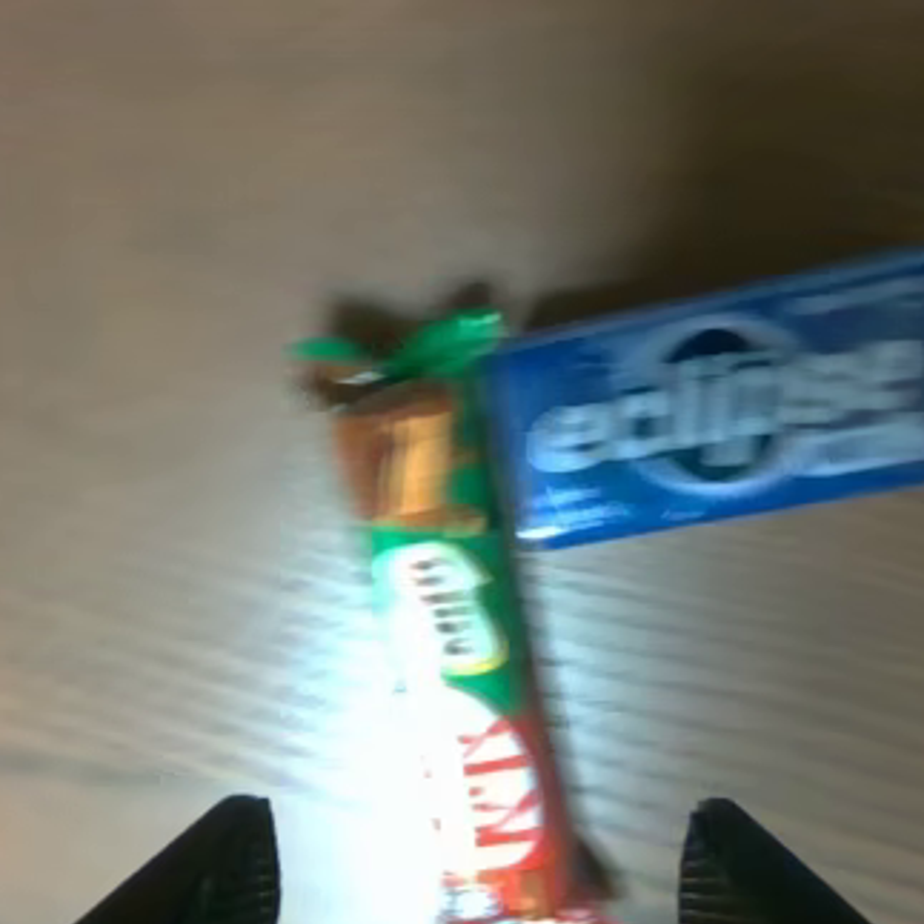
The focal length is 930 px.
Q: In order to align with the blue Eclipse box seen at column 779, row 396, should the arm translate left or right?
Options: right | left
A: right
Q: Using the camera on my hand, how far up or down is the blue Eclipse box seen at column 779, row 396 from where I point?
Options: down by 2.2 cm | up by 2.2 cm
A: up by 2.2 cm
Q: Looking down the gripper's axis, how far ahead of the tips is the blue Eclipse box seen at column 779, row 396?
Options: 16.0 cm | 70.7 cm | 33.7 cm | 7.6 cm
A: 7.6 cm
